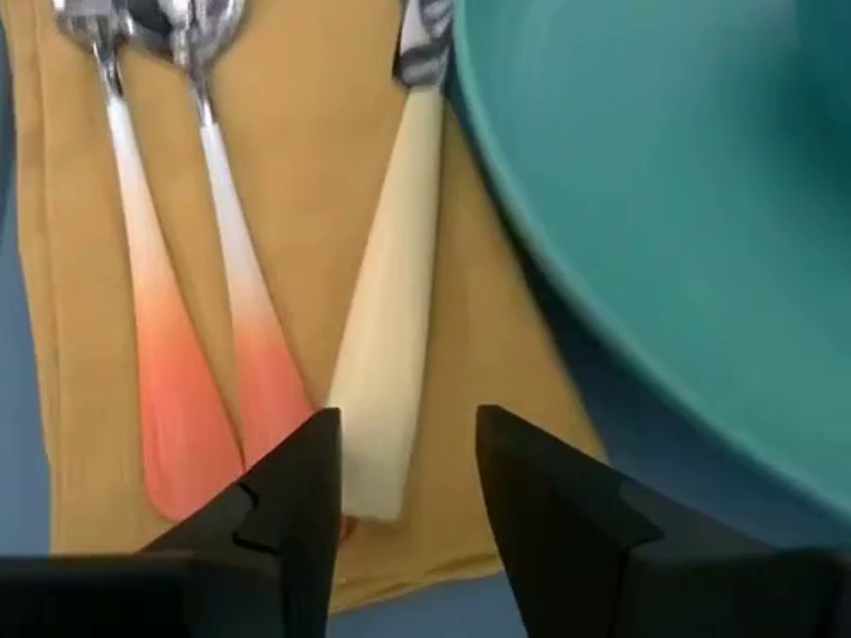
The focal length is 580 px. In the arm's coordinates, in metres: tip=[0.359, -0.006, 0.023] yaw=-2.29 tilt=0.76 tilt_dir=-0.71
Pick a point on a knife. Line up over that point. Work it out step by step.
Knife: pixel (382, 383)
Where the gripper would land: (399, 439)
Gap right in the image ≈ -0.003 m
Gap up in the image ≈ 0.012 m
Image right, in the arm's axes = (cos(yaw), sin(yaw)) = (cos(-2.29), sin(-2.29)) = (-0.659, -0.752)
Image up, in the arm's axes = (-sin(yaw), cos(yaw)) = (0.752, -0.659)
Move = gap right · image right + gap up · image up = -0.003 · (-0.659, -0.752) + 0.012 · (0.752, -0.659) = (0.011, -0.006) m
Target = tip + move = (0.359, -0.006) + (0.011, -0.006) = (0.370, -0.012) m
Distance to move = √(0.011² + (-0.006)²) = 0.013 m
Lined up to begin with (within 0.02 m)? 0.013 < 0.02, so yes
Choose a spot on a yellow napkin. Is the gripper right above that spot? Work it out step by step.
Yellow napkin: pixel (293, 211)
Where the gripper would land: (399, 439)
Gap right in the image ≈ -0.025 m
Gap up in the image ≈ 0.059 m
Image right, in the arm's axes = (cos(yaw), sin(yaw)) = (cos(-2.29), sin(-2.29)) = (-0.659, -0.752)
Image up, in the arm's axes = (-sin(yaw), cos(yaw)) = (0.752, -0.659)
Move = gap right · image right + gap up · image up = -0.025 · (-0.659, -0.752) + 0.059 · (0.752, -0.659) = (0.061, -0.020) m
Target = tip + move = (0.359, -0.006) + (0.061, -0.020) = (0.420, -0.026) m
Distance to move = √(0.061² + (-0.020)²) = 0.064 m
Lined up (within 0.02 m)? 0.064 ≥ 0.02, so no
